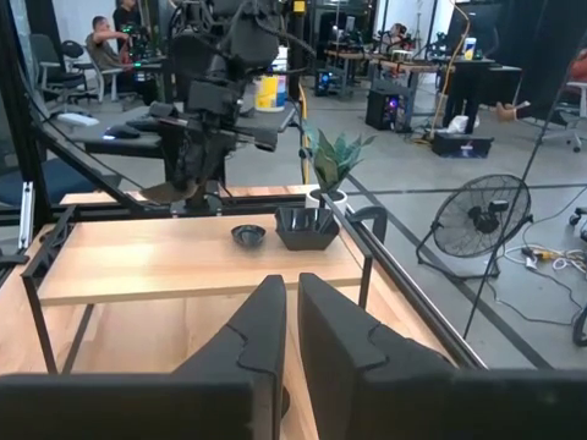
How far off is the point at (x=524, y=53) from whoever took this picture (centimetres)? Leave out the unit.
427
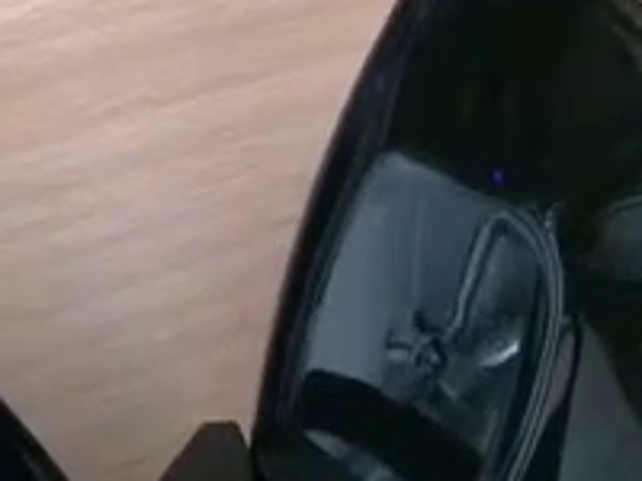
How far off is the point at (x=113, y=248) from whoever took this picture (centimetres)? Leave out the unit.
15
